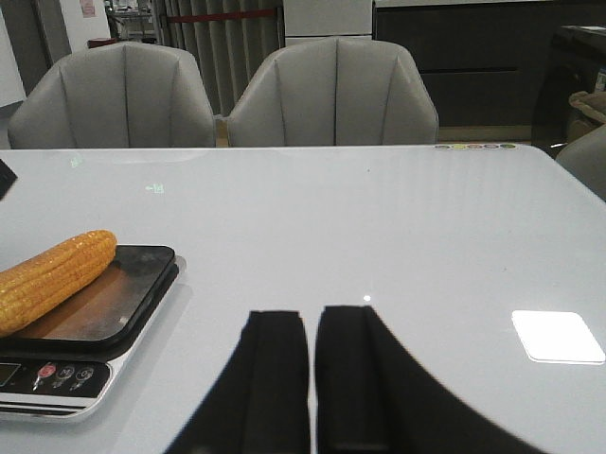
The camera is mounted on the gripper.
Going straight from the surface at (404, 273) to the surface at (94, 402) covers 29.8 centimeters.
In this image, the depth of the surface at (166, 169) is roughly 78.8 centimeters.
Looking at the surface at (372, 413) and the surface at (404, 273), the one further back is the surface at (404, 273).
The segment joining the surface at (166, 169) and the surface at (331, 408) has a length of 75.3 centimeters.
From the lens, the surface at (122, 116) is about 118.9 centimeters away.
The front-to-back separation from the surface at (331, 408) back to the surface at (94, 402) is 22.7 centimeters.
